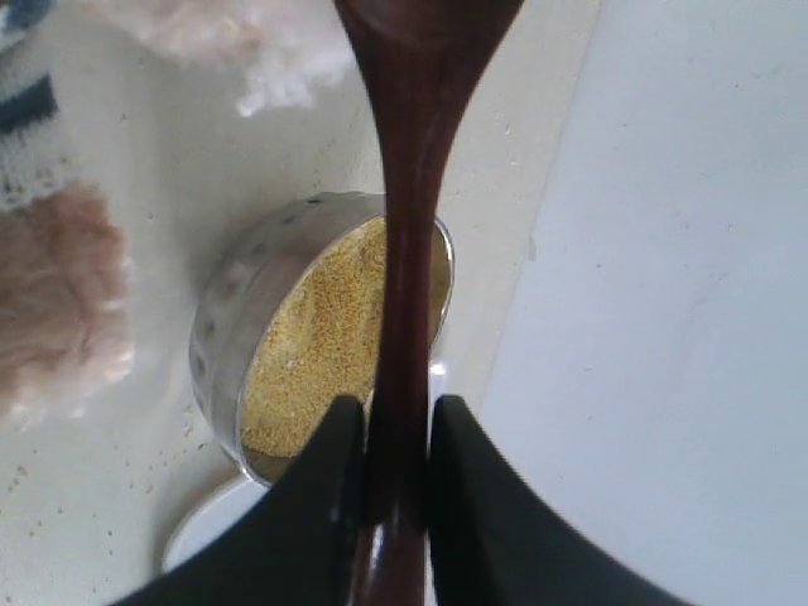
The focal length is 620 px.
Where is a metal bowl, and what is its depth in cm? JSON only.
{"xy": [256, 274], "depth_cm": 23.0}
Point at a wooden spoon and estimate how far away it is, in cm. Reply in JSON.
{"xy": [424, 51], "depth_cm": 10.9}
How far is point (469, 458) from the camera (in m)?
0.092
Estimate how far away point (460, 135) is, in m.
0.396
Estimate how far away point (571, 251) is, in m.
0.547
